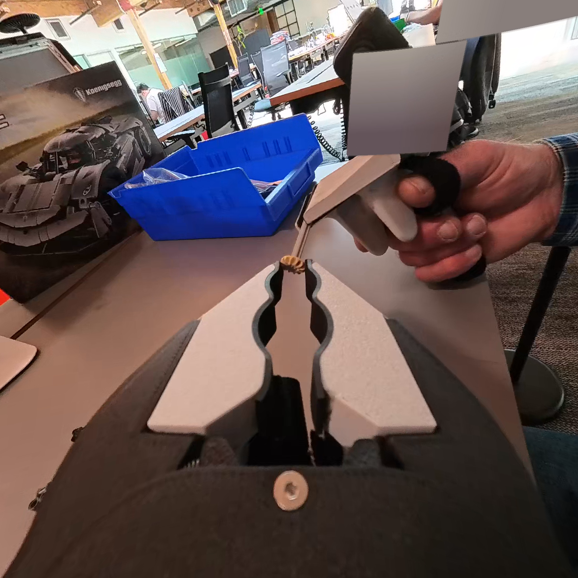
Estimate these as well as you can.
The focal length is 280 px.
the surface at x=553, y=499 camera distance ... 21 cm
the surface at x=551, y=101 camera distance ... 228 cm
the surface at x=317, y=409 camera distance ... 7 cm
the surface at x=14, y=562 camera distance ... 4 cm
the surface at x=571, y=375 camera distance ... 82 cm
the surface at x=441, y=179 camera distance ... 16 cm
